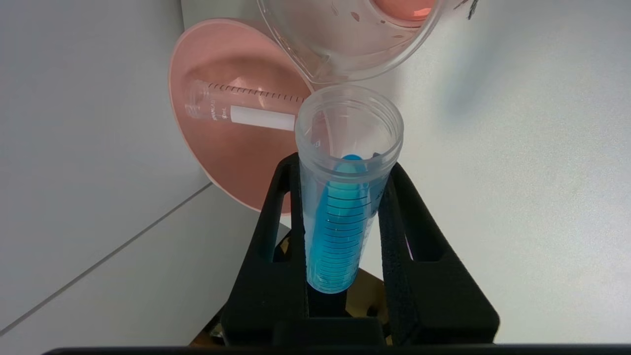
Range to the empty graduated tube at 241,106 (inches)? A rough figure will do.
10 in.
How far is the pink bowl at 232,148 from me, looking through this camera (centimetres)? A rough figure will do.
29 cm.
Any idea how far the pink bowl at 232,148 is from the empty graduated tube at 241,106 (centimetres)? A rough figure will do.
6 cm.
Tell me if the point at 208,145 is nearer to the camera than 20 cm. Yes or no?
No.
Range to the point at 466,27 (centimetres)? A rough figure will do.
19 cm.
